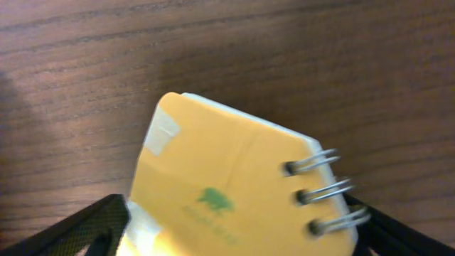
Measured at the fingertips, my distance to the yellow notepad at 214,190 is 2 cm.
